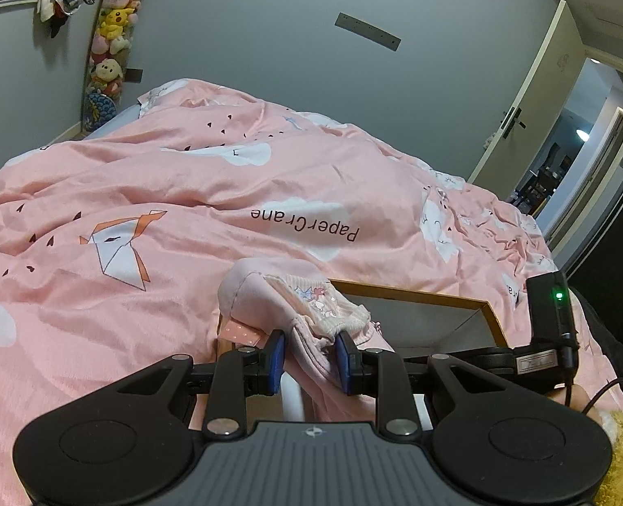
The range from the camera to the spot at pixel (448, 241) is 69 centimeters.
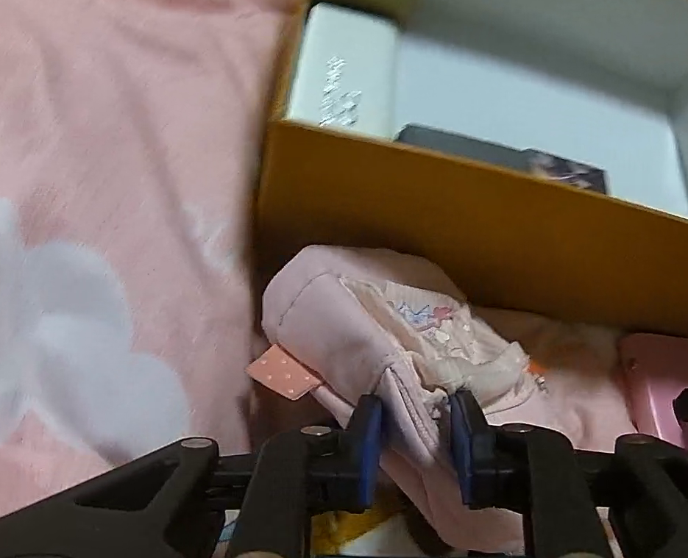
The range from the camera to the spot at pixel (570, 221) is 19 centimeters.
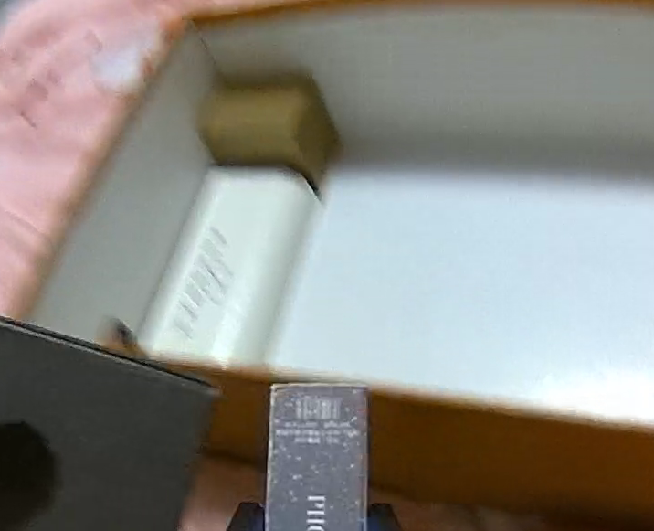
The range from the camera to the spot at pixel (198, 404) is 19 centimeters.
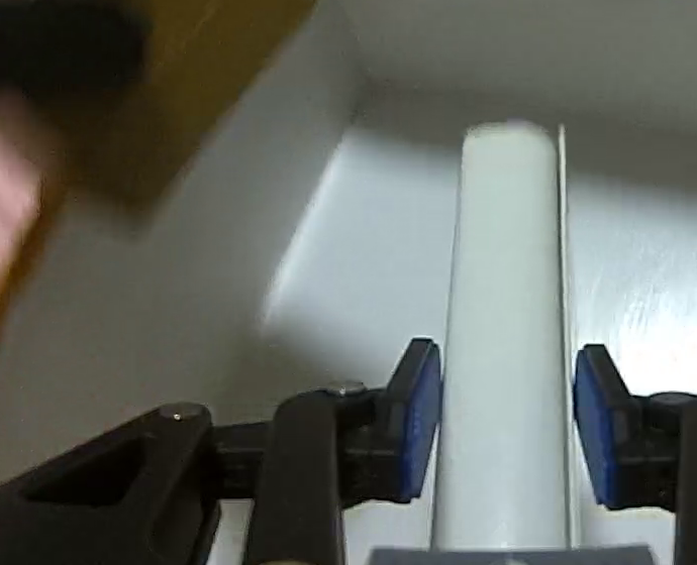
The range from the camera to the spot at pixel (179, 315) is 24 centimeters.
